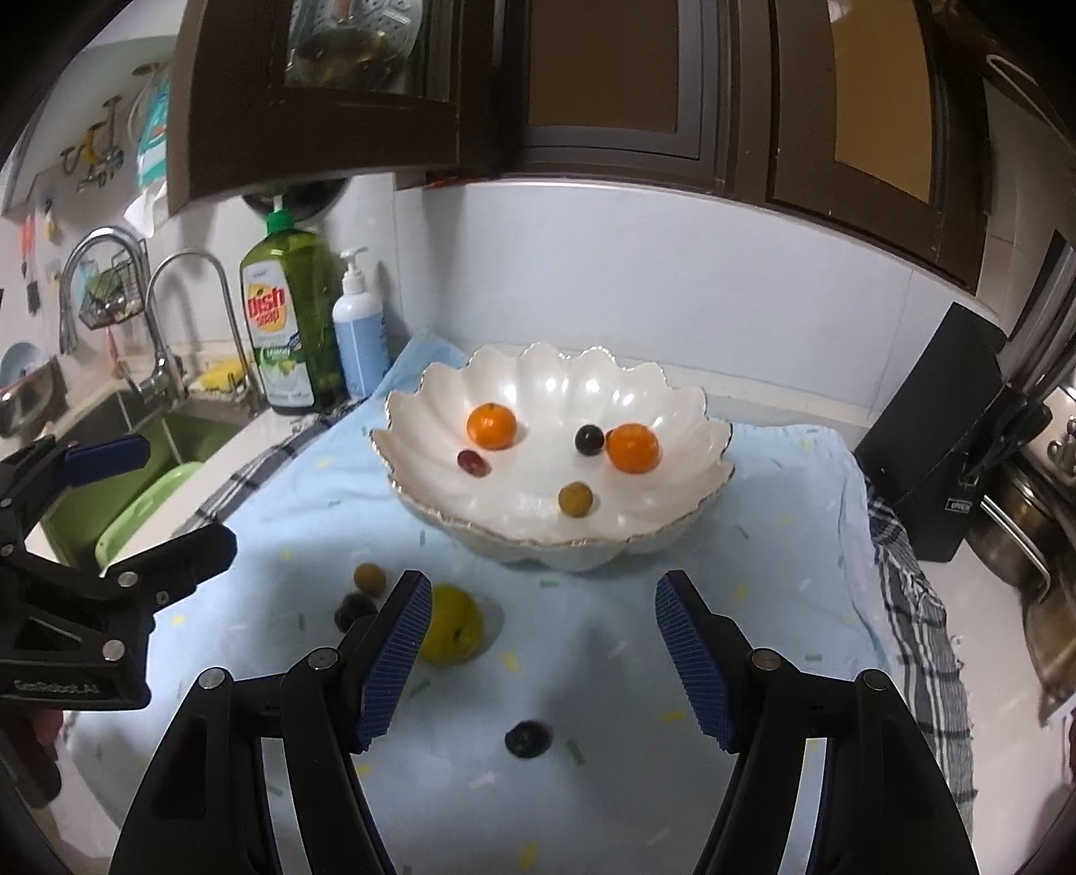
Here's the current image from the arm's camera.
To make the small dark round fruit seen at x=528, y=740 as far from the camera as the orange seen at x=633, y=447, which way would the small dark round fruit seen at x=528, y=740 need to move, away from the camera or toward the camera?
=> Away from the camera
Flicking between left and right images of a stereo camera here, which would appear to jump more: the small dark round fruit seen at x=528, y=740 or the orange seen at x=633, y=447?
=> The small dark round fruit
